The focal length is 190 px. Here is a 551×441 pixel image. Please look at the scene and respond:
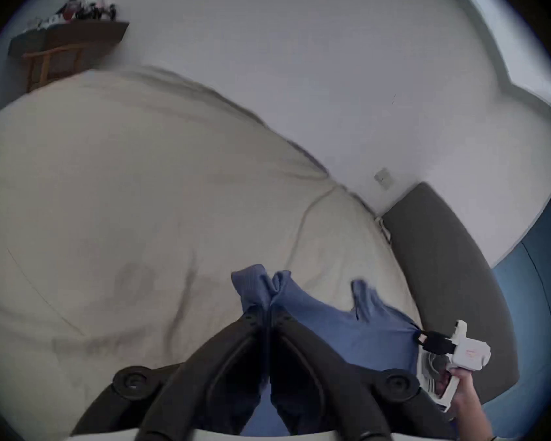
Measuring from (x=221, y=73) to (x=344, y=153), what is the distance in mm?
862

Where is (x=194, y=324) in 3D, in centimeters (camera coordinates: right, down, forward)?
(-9.8, 12.7, 19.0)

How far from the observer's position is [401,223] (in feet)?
3.729

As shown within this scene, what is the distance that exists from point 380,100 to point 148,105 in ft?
3.679

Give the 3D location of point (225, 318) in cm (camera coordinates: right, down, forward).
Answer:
(-6.6, 13.2, 22.1)

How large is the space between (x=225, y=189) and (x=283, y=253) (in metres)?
0.185

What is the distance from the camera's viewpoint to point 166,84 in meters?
0.535

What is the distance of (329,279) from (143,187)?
447mm

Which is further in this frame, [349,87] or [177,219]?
[349,87]

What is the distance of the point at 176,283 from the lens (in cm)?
20.6

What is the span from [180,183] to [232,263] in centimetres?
17.5

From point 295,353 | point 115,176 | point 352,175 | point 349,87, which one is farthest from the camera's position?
point 352,175

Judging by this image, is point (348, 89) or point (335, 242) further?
point (348, 89)

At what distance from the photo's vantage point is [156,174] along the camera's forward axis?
28.2 cm

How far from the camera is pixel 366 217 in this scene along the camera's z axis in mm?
1151

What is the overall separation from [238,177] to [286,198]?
15.7 cm

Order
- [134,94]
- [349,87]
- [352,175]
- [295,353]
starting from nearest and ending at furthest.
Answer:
[295,353], [134,94], [349,87], [352,175]

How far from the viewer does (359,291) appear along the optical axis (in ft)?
1.586

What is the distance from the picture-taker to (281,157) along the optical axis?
740mm

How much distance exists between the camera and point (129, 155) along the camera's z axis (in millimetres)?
260

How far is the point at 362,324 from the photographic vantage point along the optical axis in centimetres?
38.6

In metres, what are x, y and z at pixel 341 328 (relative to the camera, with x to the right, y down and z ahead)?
(0.143, 0.226, 0.335)
